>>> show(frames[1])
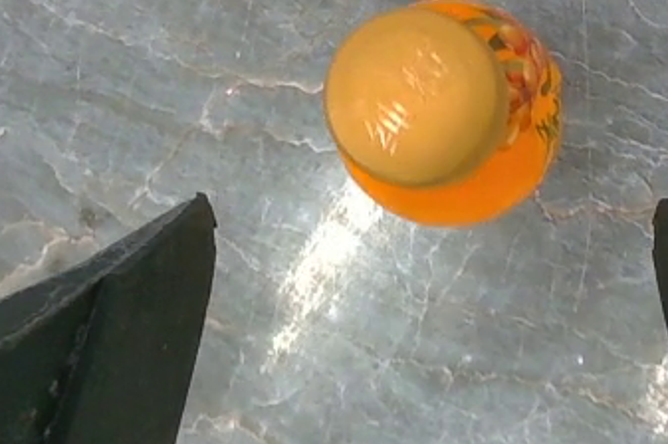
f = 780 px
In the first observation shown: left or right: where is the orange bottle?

Right.

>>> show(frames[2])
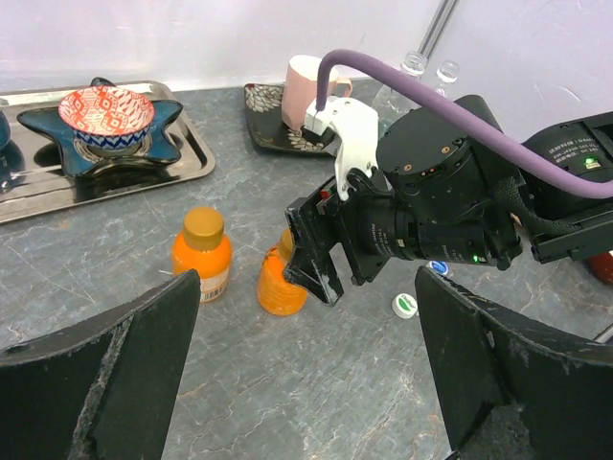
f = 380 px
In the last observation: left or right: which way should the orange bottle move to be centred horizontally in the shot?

Right.

